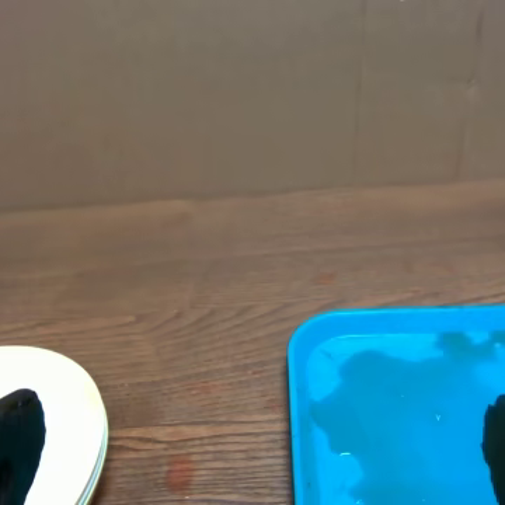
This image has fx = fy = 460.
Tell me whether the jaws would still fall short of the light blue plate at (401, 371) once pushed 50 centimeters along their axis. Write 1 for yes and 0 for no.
0
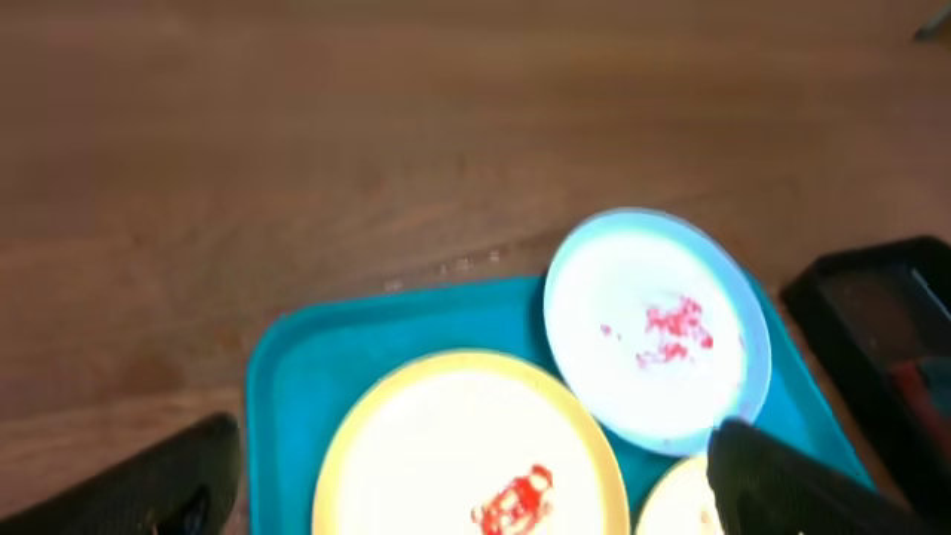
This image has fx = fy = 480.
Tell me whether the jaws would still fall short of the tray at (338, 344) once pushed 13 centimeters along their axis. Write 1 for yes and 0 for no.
1
